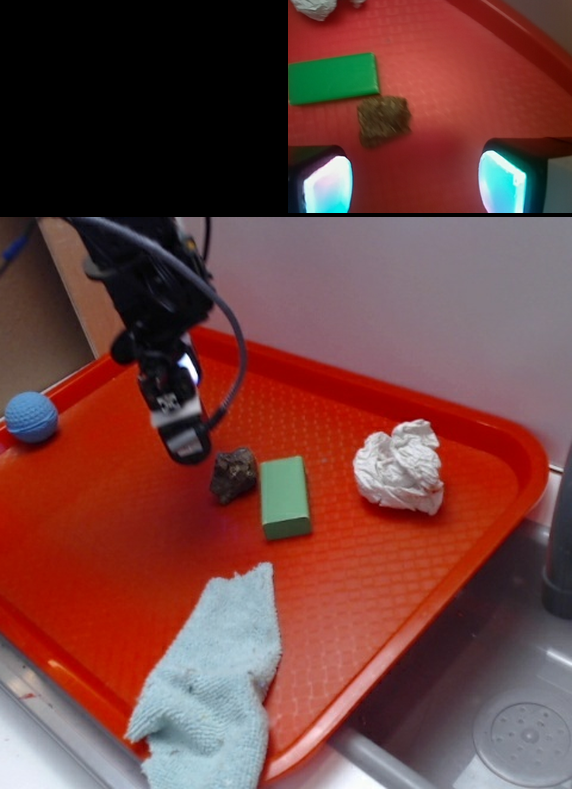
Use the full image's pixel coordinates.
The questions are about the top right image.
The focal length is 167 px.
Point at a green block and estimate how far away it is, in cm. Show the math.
Position in the image: (331, 78)
Endpoints: (329, 58), (335, 100)
Span in the image = sqrt((335 - 329)^2 + (100 - 58)^2) = 42 px
True span: about 3.0 cm
Distance = focal length * true span / span in the image = 167 * 3.0 / 42 = 11.9 cm
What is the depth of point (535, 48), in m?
0.127
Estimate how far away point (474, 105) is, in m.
0.129
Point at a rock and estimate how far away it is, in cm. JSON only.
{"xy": [383, 120], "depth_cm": 10.0}
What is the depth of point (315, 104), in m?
0.123
